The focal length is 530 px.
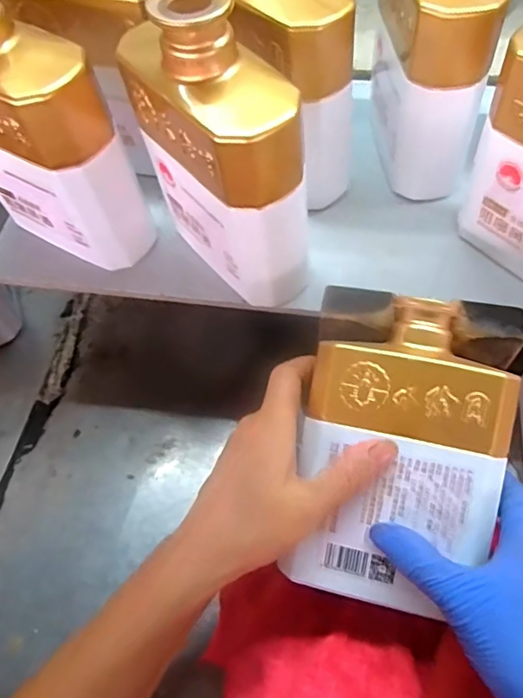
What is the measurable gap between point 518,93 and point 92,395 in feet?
1.27

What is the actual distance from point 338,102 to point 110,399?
0.30 metres

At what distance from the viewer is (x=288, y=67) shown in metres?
0.29

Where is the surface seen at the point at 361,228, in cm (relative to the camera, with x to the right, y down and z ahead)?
(7.2, -8.6, 37.3)

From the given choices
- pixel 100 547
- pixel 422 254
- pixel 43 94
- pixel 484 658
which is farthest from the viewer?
pixel 100 547

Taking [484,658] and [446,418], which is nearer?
[484,658]

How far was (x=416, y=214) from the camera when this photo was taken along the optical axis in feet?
1.24

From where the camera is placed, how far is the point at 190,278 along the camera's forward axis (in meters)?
0.41

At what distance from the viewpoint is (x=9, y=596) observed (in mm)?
389

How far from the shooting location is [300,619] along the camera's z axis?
1.035 ft

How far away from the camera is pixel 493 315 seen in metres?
0.30

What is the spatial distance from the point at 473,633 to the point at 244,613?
151 mm

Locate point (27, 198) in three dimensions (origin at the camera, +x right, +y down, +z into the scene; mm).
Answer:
(-150, -97, 357)

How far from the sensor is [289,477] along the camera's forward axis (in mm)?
275

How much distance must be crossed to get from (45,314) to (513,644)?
0.45 meters

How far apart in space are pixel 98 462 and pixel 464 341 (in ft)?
0.97

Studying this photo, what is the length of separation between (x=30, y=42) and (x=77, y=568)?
33.3 cm

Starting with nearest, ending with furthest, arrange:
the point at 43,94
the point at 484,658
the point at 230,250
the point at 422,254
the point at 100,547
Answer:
the point at 484,658, the point at 43,94, the point at 230,250, the point at 422,254, the point at 100,547

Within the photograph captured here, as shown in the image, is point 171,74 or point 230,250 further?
point 230,250

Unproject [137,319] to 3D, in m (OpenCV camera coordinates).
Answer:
(-0.112, -0.027, 0.495)

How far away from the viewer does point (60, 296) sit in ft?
1.71

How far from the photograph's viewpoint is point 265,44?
11.61 inches

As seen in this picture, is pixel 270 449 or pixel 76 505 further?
pixel 76 505
